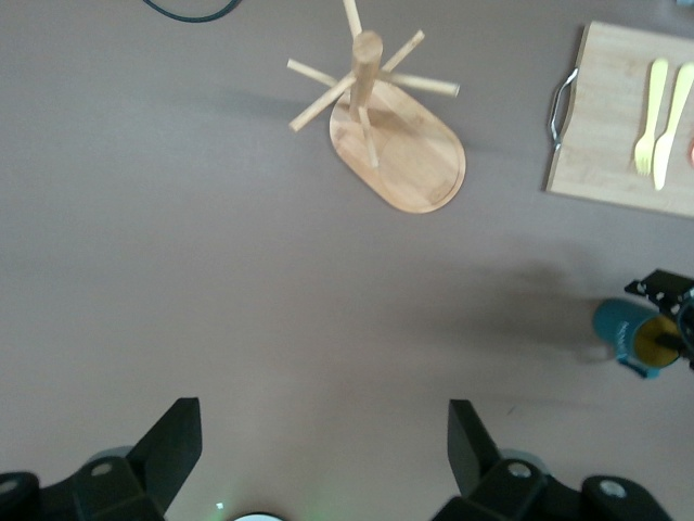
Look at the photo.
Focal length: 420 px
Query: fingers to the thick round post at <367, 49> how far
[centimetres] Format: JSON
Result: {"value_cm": 28.6}
